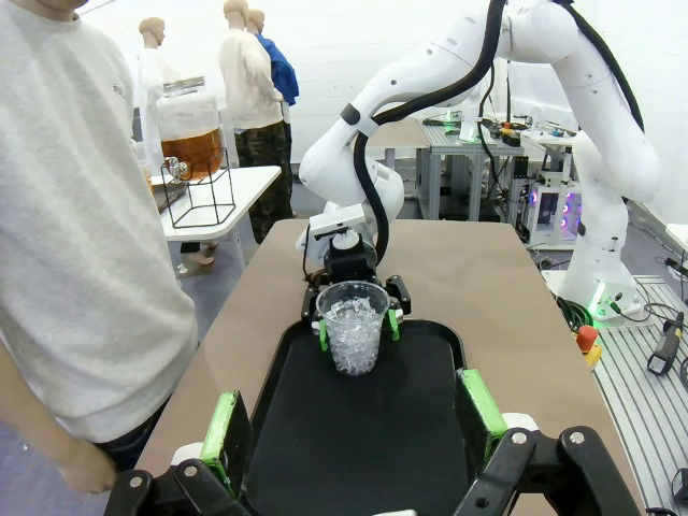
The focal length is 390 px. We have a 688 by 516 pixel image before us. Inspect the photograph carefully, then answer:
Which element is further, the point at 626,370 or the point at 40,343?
the point at 626,370

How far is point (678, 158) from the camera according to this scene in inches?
91.69

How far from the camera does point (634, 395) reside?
57.6cm

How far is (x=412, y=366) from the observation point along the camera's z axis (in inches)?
20.77

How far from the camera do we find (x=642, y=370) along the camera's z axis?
0.626 m

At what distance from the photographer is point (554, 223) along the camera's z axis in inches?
100.69

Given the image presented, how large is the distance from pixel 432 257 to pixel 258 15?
2.504 metres

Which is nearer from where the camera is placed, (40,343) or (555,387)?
(40,343)

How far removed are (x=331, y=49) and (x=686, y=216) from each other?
3865 millimetres

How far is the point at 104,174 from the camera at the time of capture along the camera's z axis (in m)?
0.395

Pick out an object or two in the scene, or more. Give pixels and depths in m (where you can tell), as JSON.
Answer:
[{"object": "white side table", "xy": [242, 185], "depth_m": 1.216}, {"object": "large lidded glass jar dispenser", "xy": [189, 113]}, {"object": "amber-brown drink", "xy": [191, 153], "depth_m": 0.838}, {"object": "black wire stand", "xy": [204, 202]}]

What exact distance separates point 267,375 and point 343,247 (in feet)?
0.677

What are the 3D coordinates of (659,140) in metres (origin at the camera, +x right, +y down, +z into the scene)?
(2.774, -1.246, 2.553)

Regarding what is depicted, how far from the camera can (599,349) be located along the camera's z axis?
1.979ft

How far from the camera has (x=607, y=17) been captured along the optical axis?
274.8 cm

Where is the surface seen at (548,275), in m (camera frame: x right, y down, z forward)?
(0.499, -0.007, 0.898)

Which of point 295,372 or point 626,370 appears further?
point 626,370

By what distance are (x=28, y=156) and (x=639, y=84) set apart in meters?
4.219
